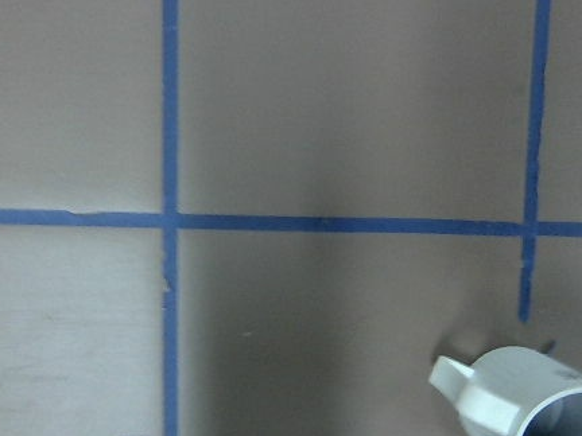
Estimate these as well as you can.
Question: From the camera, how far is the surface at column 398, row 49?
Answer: 41.3 centimeters

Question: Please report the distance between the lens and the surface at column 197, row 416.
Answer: 41.4 centimeters

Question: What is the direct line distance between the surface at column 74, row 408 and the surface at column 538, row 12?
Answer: 40.2 centimeters

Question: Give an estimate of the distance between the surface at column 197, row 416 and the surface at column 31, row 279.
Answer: 14.2 centimeters

